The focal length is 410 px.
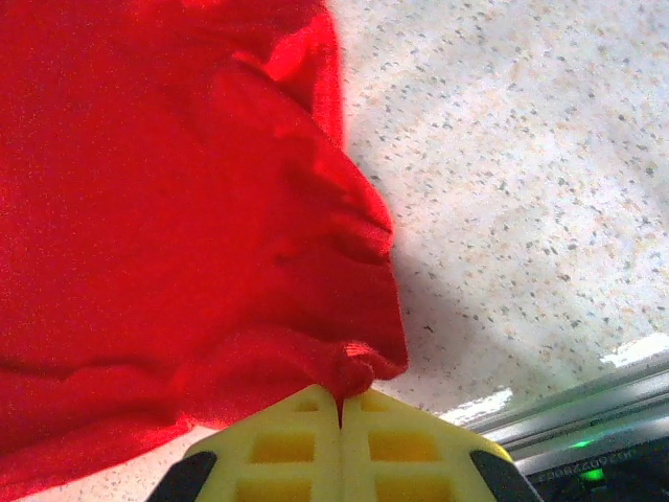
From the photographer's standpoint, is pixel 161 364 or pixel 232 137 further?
pixel 161 364

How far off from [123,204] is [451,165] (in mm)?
248

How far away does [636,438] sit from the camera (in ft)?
0.650

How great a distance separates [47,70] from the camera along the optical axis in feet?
1.111

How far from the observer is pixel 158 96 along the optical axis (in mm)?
295

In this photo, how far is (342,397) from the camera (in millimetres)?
82

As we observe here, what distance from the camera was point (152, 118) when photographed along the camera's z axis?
299 millimetres

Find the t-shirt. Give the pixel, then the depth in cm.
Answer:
[157,209], 30.5 cm

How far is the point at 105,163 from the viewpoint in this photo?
1.061 feet

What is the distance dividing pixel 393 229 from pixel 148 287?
0.195 m

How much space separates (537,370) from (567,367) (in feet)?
0.046

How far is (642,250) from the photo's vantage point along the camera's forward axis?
0.193m

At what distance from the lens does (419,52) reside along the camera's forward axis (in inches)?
8.97

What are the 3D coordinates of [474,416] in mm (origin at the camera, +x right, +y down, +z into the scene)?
(78, 91, 230)

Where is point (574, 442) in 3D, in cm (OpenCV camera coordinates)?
(12.3, 9.7, 21.0)

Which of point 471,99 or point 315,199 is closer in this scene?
point 471,99

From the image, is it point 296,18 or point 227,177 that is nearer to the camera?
point 296,18

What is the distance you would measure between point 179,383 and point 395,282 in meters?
0.182

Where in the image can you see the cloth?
[350, 368]
